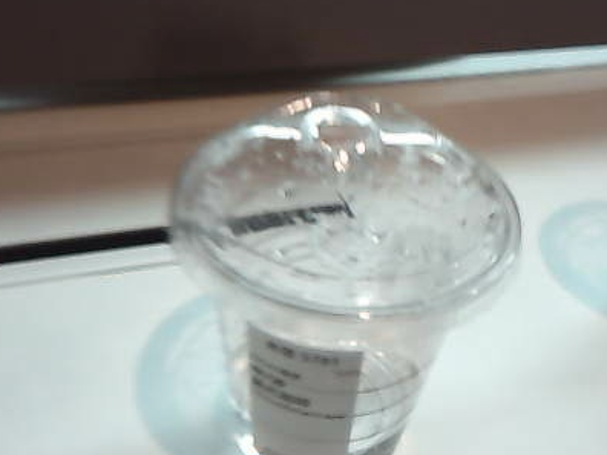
- How far is the coffee cup at (342,288) from where the picture was taken?
- 17.7 centimeters
- Please identify which of point (546,121) and point (370,411) is nearest the camera.
- point (370,411)
- Say the depth of point (246,80).
- 46.6 centimeters
- Report the point-to-point distance between point (60,130) and the coffee cup at (342,288).
- 30.7 centimeters
- When you look at this photo, can you tell me which of the two, point (549,100) or point (69,345), is positioned farther away from the camera that took it?
- point (549,100)
- Camera distance of point (109,235)?
- 35.5 centimeters
